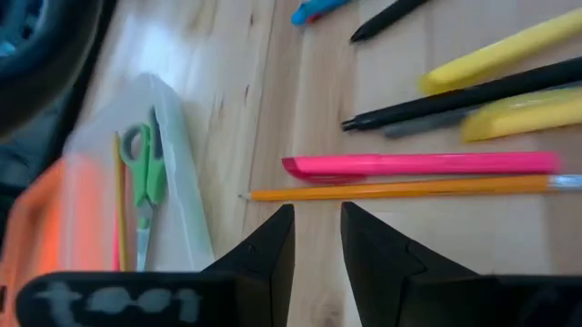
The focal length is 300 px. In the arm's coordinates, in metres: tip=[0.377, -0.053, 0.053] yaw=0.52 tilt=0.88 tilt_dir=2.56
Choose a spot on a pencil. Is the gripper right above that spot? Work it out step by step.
Pencil: pixel (534, 183)
Where the gripper would land: (367, 241)
Gap right in the image ~ 0.077 m
Gap up in the image ~ 0.018 m
Image right, in the arm's axes = (cos(yaw), sin(yaw)) = (cos(0.52), sin(0.52)) = (0.868, 0.497)
Image up, in the arm's axes = (-sin(yaw), cos(yaw)) = (-0.497, 0.868)
Move = gap right * image right + gap up * image up = 0.077 * (0.868, 0.497) + 0.018 * (-0.497, 0.868) = (0.058, 0.054) m
New position = tip + move = (0.377, -0.053) + (0.058, 0.054) = (0.435, 0.001) m
Distance to move = sqrt(0.058**2 + 0.054**2) = 0.079 m
Lined up (within 0.02 m)? 0.079 >= 0.02, so no
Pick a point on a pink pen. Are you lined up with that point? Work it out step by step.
Pink pen: pixel (336, 169)
Where the gripper would land: (367, 241)
Gap right in the image ~ -0.012 m
Gap up in the image ~ 0.041 m
Image right, in the arm's axes = (cos(yaw), sin(yaw)) = (cos(0.52), sin(0.52)) = (0.868, 0.497)
Image up, in the arm's axes = (-sin(yaw), cos(yaw)) = (-0.497, 0.868)
Move = gap right * image right + gap up * image up = -0.012 * (0.868, 0.497) + 0.041 * (-0.497, 0.868) = (-0.031, 0.030) m
New position = tip + move = (0.377, -0.053) + (-0.031, 0.030) = (0.346, -0.023) m
Distance to move = sqrt((-0.031)**2 + 0.030**2) = 0.043 m
Lined up (within 0.02 m)? 0.043 >= 0.02, so no
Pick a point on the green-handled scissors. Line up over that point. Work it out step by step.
Green-handled scissors: pixel (146, 164)
Where the gripper would land: (367, 241)
Gap right in the image ~ -0.189 m
Gap up in the image ~ 0.081 m
Image right, in the arm's axes = (cos(yaw), sin(yaw)) = (cos(0.52), sin(0.52)) = (0.868, 0.497)
Image up, in the arm's axes = (-sin(yaw), cos(yaw)) = (-0.497, 0.868)
Move = gap right * image right + gap up * image up = -0.189 * (0.868, 0.497) + 0.081 * (-0.497, 0.868) = (-0.204, -0.024) m
New position = tip + move = (0.377, -0.053) + (-0.204, -0.024) = (0.173, -0.077) m
Distance to move = sqrt((-0.204)**2 + (-0.024)**2) = 0.205 m
Lined up to begin with (within 0.02 m)? 0.205 >= 0.02, so no
